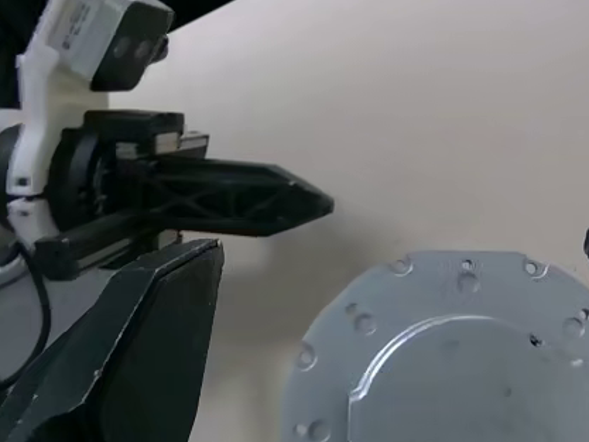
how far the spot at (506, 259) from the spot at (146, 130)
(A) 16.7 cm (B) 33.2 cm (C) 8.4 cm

(A)

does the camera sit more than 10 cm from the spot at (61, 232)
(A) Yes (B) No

(A)

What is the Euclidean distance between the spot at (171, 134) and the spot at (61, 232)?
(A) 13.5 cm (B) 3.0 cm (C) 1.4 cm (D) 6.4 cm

(D)

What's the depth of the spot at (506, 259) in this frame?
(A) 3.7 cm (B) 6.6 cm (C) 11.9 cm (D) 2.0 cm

(C)

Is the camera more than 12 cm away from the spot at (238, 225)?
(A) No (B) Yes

(B)

